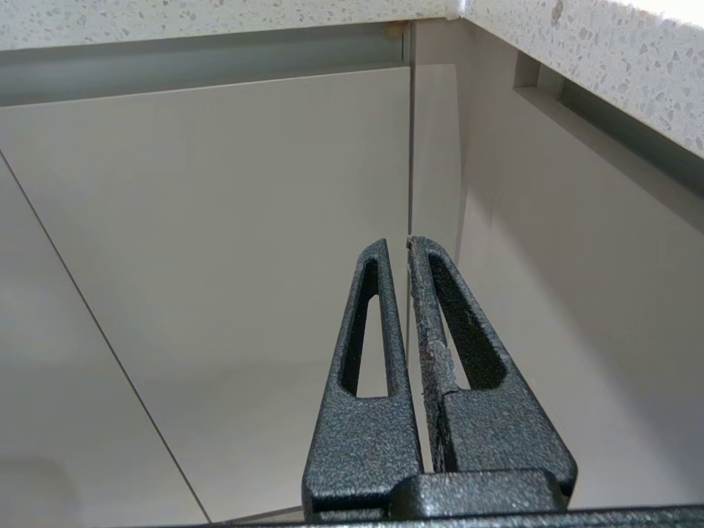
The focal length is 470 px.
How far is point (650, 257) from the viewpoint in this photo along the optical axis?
214 millimetres

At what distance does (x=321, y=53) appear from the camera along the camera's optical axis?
1.172ft

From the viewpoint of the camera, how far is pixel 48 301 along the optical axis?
1.449ft

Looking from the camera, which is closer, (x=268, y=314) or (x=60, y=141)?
(x=60, y=141)

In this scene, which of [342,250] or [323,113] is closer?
[323,113]

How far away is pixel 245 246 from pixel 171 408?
0.25 metres

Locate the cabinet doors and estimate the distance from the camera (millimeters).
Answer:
(191, 257), 437 millimeters

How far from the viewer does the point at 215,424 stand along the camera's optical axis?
1.934 ft

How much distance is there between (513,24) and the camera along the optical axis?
0.26 m

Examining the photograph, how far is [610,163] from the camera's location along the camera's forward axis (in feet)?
0.76

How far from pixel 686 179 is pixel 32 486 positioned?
2.513ft

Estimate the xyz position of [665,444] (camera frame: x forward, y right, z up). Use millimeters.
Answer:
(224, 154, -89)

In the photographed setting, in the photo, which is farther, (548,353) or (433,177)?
(433,177)

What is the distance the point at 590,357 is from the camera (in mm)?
275

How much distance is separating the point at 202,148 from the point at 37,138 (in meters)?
0.12

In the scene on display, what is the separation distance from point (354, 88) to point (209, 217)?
165 millimetres

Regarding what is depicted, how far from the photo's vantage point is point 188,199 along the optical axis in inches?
15.80

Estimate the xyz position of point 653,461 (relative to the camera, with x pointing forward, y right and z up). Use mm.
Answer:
(234, 155, -102)
